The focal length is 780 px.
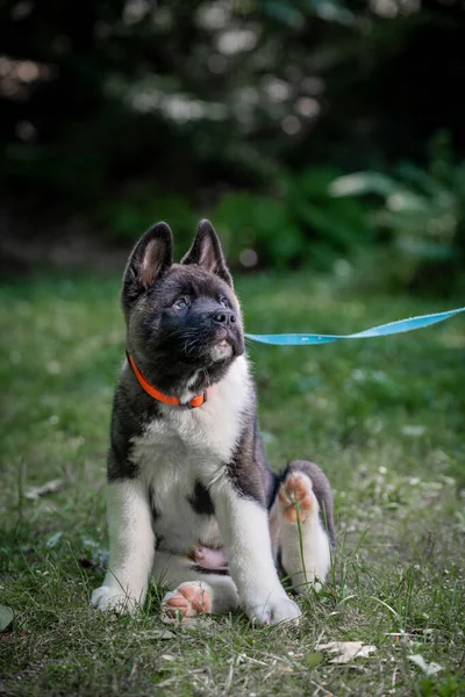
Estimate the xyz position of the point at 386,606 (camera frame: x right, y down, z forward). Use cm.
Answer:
(60, 101, 302)

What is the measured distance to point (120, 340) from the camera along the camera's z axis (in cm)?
849

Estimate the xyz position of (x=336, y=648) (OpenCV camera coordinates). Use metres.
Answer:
(0.37, 1.08, 2.78)

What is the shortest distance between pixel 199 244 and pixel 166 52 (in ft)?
43.2

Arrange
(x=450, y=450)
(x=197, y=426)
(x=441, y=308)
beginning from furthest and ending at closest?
(x=441, y=308)
(x=450, y=450)
(x=197, y=426)

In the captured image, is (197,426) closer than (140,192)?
Yes

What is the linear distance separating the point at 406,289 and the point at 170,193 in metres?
7.25

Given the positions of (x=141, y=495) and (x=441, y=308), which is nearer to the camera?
(x=141, y=495)

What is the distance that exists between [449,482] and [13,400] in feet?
12.5

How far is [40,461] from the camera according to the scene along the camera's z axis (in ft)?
17.5

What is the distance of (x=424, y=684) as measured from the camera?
2500mm

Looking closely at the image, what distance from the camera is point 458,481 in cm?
478

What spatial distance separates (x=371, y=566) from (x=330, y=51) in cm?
1387

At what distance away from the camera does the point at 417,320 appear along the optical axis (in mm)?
3588

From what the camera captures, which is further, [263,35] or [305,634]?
[263,35]

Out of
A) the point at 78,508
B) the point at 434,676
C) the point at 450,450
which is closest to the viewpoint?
the point at 434,676

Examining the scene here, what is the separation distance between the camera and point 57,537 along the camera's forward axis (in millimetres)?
3990

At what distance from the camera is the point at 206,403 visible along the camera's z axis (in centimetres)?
316

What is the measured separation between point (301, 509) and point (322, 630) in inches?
20.8

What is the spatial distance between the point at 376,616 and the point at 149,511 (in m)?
0.99

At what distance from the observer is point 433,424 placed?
5832 mm

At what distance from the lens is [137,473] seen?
10.4 feet

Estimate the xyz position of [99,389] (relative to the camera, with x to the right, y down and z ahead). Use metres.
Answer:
(-1.17, 0.36, 6.86)
